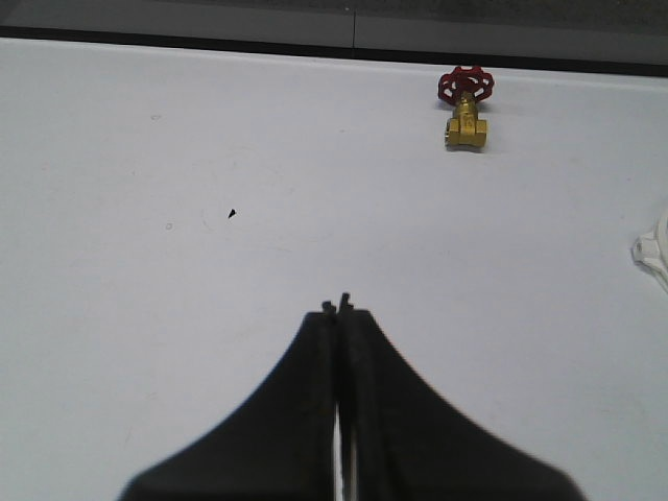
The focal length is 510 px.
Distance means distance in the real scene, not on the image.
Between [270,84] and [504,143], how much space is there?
24.5cm

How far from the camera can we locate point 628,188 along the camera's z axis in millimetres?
448

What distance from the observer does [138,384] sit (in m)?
0.341

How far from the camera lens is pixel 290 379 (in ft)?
0.296

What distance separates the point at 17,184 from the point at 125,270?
148mm

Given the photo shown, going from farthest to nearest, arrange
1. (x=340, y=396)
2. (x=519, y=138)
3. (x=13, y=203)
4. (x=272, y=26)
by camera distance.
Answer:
(x=272, y=26), (x=519, y=138), (x=13, y=203), (x=340, y=396)

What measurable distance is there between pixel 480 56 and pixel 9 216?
481 millimetres

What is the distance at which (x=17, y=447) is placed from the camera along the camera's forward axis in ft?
1.036

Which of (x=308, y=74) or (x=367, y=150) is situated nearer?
(x=367, y=150)

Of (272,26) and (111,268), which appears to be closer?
(111,268)

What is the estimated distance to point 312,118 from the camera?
507mm

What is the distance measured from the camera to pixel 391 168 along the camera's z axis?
46.5 centimetres

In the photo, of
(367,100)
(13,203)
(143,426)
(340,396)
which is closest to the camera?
(340,396)

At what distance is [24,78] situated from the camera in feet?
1.782

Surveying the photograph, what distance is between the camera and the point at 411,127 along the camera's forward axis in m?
0.498

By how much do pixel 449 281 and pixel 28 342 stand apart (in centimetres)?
30.4

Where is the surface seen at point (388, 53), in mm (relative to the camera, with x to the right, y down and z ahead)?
(59, -192, 567)

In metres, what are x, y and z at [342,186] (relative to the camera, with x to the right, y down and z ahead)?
(0.007, -0.036, 0.452)

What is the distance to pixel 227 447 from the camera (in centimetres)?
6.7

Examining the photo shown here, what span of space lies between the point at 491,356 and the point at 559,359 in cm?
4.6

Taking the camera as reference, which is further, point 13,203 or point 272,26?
point 272,26

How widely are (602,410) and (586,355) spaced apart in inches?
1.48

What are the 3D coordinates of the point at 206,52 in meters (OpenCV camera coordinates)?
(-0.143, -0.194, 0.573)
